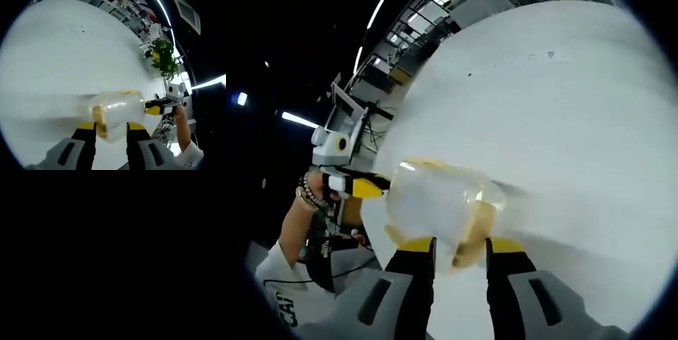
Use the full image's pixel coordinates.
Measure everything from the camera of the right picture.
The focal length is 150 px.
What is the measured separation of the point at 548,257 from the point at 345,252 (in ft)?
1.853

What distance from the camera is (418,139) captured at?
380 mm

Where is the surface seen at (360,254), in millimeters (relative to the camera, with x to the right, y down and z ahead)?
(-338, 284, 381)

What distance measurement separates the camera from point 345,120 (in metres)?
4.495

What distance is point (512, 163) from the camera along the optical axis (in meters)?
0.183

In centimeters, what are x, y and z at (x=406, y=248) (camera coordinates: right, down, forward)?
(-3.5, 5.0, 8.6)

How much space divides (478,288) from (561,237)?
121 millimetres

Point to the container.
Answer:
(437, 205)

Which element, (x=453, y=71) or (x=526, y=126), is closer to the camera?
(x=526, y=126)

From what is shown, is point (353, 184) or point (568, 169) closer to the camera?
point (568, 169)

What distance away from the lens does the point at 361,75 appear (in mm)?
3981

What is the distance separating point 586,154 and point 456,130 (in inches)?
8.88

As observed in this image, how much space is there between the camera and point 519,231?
0.496ft

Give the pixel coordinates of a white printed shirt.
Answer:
[279,297]

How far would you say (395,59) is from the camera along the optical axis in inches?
153.24

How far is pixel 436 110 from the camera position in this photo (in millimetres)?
370

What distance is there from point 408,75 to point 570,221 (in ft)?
18.244

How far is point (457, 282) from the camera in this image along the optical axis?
0.578 ft

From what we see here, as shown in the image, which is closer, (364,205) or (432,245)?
(432,245)
